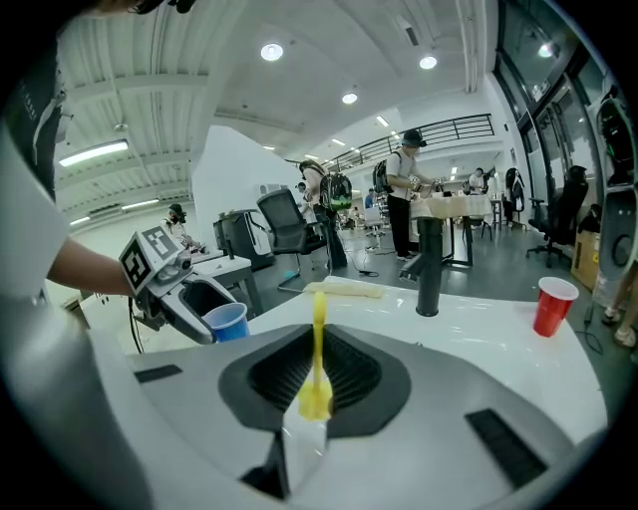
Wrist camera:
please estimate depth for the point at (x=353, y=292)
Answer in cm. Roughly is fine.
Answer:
About 37 centimeters
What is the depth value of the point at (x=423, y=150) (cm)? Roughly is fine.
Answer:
About 396 centimeters
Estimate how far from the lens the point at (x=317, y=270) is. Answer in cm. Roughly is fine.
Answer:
About 208 centimeters
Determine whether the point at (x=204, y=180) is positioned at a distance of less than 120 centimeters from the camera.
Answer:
No
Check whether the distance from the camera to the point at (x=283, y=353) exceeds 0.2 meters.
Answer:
No
